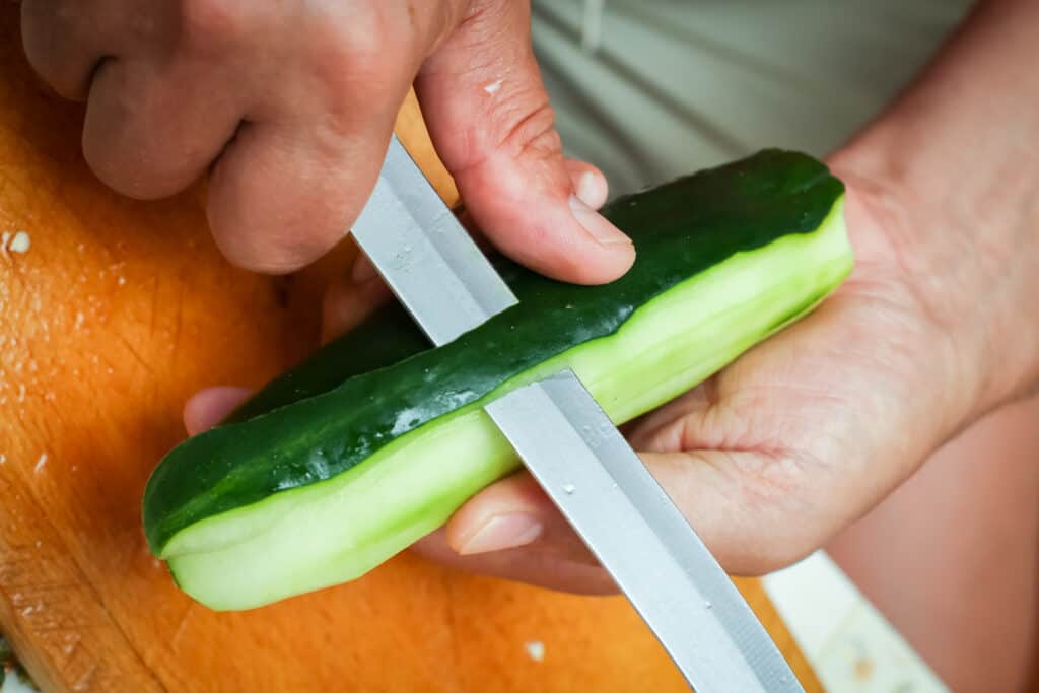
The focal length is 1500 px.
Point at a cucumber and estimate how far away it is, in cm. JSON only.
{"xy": [429, 415], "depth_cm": 29.2}
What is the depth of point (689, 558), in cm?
29.7
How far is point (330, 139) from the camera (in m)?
0.270
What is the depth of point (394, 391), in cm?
29.0
